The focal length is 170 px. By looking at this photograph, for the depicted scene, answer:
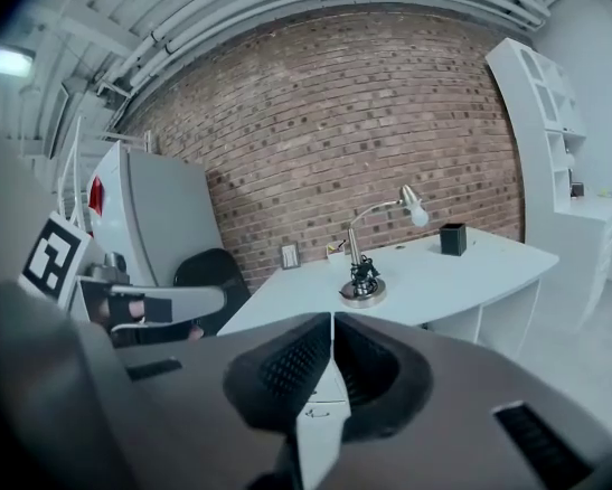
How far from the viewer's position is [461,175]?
69.4cm

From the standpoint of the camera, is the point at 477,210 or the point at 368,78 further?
the point at 477,210

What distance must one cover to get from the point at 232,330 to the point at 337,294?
38.3cm

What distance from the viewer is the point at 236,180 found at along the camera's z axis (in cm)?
97.4

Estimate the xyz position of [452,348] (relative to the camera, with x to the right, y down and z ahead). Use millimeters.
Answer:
(56, 43, 47)

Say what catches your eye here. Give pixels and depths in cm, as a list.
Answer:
- lamp (365, 262): 48.1 cm

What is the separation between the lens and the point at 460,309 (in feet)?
1.039

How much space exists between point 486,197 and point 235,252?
1681 millimetres

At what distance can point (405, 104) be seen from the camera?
66.0 centimetres

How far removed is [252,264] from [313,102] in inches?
41.56

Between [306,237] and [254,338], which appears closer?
[254,338]

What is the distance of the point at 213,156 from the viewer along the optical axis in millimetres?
962

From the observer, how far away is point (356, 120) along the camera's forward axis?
74.9 centimetres

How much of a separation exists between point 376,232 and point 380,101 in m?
0.759

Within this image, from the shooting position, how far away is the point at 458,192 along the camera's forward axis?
72.8 cm

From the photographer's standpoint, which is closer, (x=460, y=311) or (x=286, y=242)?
(x=460, y=311)

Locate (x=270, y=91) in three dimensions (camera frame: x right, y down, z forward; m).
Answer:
(-0.248, -0.912, 0.787)

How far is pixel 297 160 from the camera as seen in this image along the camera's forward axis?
874 millimetres
